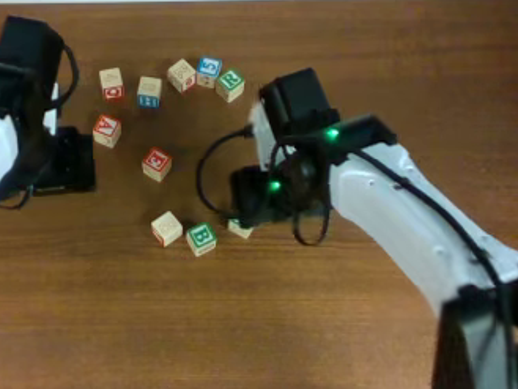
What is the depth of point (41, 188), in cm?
73.5
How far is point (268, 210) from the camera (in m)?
0.799
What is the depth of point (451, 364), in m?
0.490
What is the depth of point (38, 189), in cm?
74.0
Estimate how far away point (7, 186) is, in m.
0.737
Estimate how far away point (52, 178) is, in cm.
73.7
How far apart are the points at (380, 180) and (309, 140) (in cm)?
8.2
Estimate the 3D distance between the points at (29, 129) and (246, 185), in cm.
28.4
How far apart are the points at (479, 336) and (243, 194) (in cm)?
39.0
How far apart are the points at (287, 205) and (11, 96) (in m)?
0.342
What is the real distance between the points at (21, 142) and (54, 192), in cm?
15.9
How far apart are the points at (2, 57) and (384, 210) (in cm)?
35.3
